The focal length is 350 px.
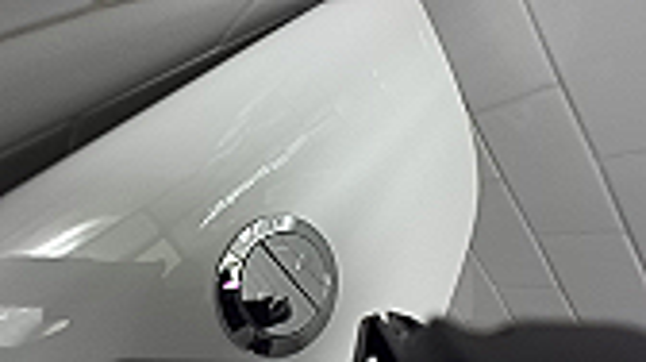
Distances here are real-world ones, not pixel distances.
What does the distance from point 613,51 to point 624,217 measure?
0.15m

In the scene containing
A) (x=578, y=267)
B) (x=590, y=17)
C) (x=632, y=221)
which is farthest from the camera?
(x=578, y=267)

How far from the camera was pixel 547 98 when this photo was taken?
0.29 metres

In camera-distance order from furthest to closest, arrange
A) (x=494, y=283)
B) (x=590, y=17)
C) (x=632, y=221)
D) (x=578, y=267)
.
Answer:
(x=494, y=283) → (x=578, y=267) → (x=632, y=221) → (x=590, y=17)

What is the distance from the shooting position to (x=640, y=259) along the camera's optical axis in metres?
0.32

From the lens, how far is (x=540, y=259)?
15.03 inches

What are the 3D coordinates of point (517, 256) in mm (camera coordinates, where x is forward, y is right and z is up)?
(398, 231, -76)

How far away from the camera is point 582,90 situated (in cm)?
27.2

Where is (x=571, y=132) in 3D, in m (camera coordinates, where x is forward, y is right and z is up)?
(0.293, 0.216, 0.049)

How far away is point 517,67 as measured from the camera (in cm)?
29.2

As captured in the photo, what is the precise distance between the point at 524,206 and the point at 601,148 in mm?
90

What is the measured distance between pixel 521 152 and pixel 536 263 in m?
0.14

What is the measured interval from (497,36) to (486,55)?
1.8 cm

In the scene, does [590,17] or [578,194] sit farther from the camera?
[578,194]

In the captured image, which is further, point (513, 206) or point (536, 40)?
point (513, 206)

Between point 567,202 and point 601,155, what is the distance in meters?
0.06

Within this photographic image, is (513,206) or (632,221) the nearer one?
(632,221)

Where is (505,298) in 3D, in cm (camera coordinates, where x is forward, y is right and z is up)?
(44.7, 24.4, -14.1)

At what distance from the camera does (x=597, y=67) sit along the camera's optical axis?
0.26 meters

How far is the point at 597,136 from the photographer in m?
0.28

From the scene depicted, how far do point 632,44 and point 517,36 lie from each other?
0.07 metres

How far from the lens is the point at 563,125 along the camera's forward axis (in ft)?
0.96

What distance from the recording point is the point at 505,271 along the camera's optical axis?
422 mm
